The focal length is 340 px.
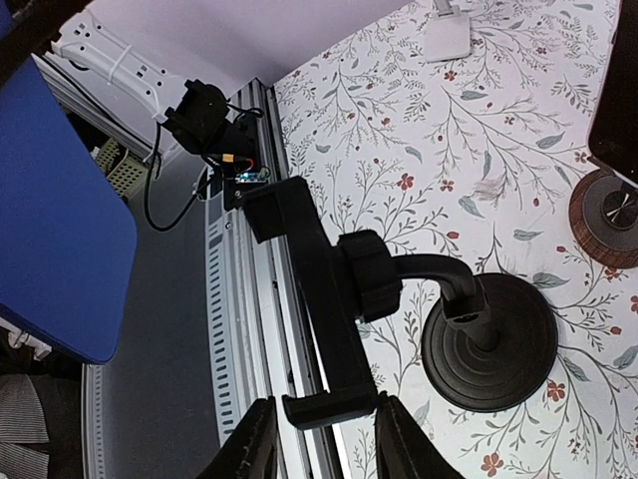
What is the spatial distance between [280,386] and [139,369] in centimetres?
28.9

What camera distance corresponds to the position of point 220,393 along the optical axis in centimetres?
35.9

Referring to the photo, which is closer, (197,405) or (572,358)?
(572,358)

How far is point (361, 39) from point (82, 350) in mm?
578

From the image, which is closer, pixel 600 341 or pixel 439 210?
pixel 600 341

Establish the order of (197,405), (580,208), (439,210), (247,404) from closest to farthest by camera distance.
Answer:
(580,208) → (439,210) → (247,404) → (197,405)

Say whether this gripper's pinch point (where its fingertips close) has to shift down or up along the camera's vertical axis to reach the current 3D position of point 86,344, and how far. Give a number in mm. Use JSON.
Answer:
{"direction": "up", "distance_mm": 18}

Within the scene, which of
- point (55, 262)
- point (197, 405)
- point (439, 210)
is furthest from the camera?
point (197, 405)

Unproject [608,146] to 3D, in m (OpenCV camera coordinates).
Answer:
(0.193, -0.061, 0.165)

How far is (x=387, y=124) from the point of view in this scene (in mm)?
394

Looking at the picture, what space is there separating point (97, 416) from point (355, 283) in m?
0.672

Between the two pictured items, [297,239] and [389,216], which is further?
[389,216]

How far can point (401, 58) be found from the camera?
0.432 meters

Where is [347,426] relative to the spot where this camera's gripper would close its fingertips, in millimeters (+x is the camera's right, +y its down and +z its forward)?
(23, 116, 178)

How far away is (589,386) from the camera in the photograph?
0.594 ft

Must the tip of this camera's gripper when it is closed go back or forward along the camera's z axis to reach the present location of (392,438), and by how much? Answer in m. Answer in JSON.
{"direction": "back", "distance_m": 0.024}

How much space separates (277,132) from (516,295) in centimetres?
40.9

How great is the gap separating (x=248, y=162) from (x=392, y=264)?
414mm

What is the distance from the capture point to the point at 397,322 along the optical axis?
290 millimetres

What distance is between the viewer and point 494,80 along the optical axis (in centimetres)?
33.3

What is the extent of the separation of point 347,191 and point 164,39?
1.588 feet

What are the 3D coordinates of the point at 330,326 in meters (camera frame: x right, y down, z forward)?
(0.003, 0.024, 0.089)

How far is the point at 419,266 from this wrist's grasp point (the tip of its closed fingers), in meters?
0.056

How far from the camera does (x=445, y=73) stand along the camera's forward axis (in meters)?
0.378

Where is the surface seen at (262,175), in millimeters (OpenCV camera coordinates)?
(-80, -86, 462)

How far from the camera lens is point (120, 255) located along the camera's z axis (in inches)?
4.70

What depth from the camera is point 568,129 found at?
26.4 cm
